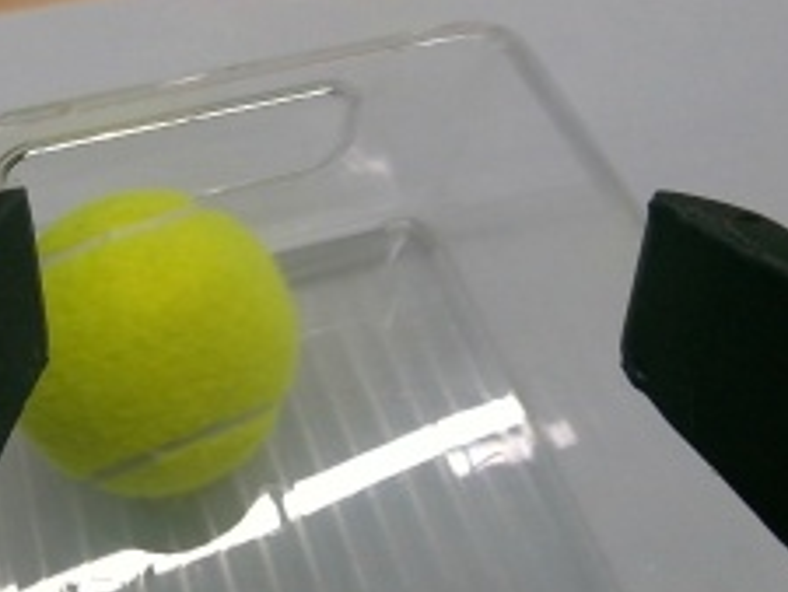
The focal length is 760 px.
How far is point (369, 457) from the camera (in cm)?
20.0
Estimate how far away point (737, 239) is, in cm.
8.5
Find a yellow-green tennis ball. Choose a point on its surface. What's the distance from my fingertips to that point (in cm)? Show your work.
Where the fingertips would meet: pixel (321, 268), depth ≈ 10.8 cm
Yellow-green tennis ball: pixel (159, 341), depth ≈ 14.5 cm
Ahead = object depth - fingertip depth = 14.5 - 10.8 = 3.7 cm
Right of the fingertips ≈ -2.9 cm
Down from the fingertips ≈ 1.2 cm
Distance = √(ahead² + right² + down²) = √(3.7² + (-2.9)² + 1.2²) = 4.9 cm
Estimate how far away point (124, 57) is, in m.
0.266
